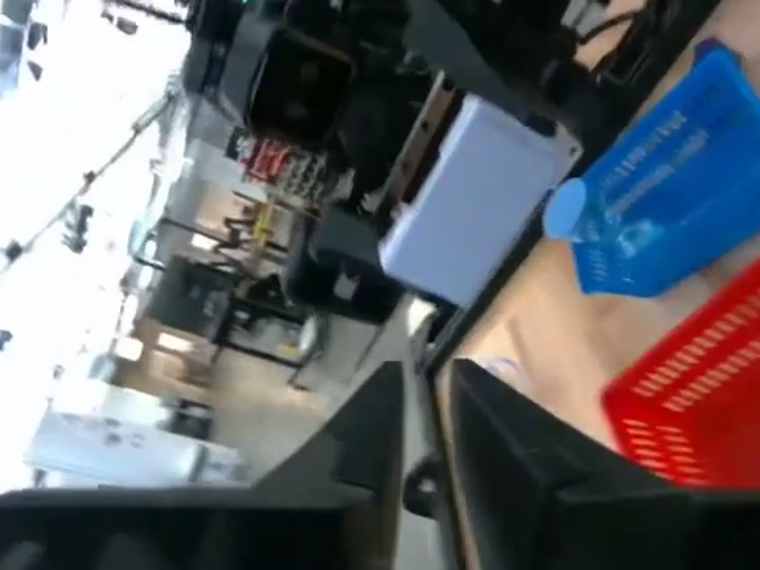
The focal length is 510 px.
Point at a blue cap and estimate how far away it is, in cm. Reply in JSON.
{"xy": [569, 205], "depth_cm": 35.2}
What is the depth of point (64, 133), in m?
3.664
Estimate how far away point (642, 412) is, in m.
0.318
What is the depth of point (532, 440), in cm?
6.9
